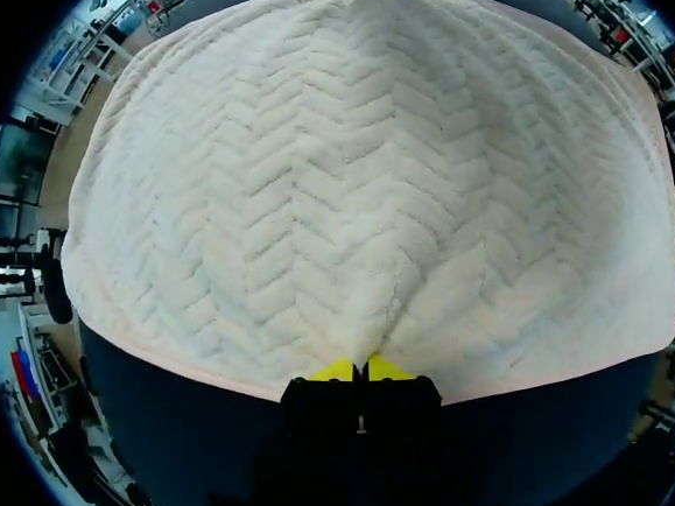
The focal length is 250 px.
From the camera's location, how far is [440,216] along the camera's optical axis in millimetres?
110

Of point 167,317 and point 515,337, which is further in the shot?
point 167,317

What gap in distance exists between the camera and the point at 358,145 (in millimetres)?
113

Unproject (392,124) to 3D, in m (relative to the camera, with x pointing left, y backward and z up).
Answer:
(-0.027, -0.112, 0.066)

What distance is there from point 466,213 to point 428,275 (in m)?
0.04

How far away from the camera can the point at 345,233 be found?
0.11 meters

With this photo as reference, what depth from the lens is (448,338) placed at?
10.9cm

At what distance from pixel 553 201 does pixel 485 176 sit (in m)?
0.05

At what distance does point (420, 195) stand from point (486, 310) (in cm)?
6.8

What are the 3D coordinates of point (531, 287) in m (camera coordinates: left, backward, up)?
(-0.105, -0.104, -0.018)

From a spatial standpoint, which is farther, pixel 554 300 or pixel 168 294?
pixel 168 294

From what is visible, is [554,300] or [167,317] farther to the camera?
[167,317]

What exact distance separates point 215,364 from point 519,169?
0.674 feet

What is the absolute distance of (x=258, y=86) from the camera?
121 mm

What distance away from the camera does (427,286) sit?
0.11 metres

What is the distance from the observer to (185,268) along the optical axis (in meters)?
0.12

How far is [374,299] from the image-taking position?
0.370 feet

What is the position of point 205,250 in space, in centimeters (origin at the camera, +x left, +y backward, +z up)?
(7.2, -12.1, 0.2)

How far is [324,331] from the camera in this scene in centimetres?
11.6

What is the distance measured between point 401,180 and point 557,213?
100mm

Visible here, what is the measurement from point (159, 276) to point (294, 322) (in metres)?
0.09
